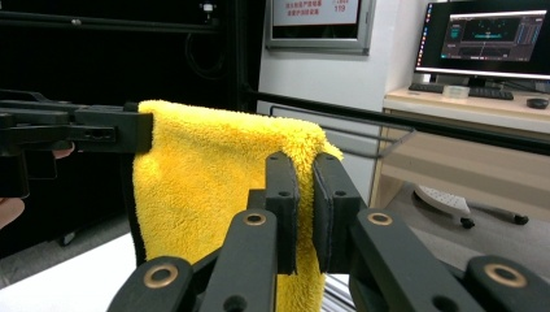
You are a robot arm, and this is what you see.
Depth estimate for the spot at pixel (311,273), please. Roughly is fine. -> 91 millimeters
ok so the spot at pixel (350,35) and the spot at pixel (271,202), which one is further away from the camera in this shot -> The spot at pixel (350,35)
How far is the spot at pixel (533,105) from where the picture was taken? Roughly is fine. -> 1104 millimeters
